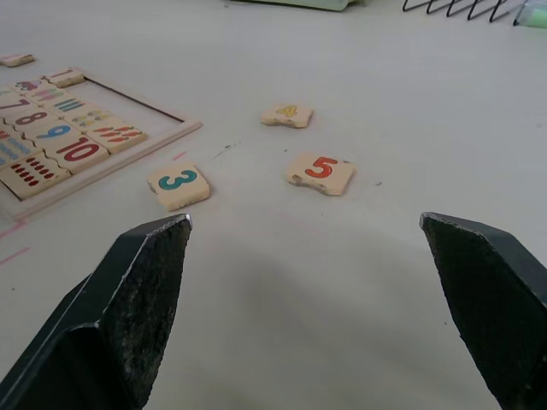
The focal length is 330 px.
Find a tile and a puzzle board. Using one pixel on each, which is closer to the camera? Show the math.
Tile: at (179, 185), depth ≈ 18.5 cm
Puzzle board: at (164, 124), depth ≈ 24.4 cm
Depths: 18.5 < 24.4
Closer to the camera: tile
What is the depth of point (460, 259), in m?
0.082
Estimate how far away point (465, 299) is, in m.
0.080
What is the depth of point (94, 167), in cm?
20.4
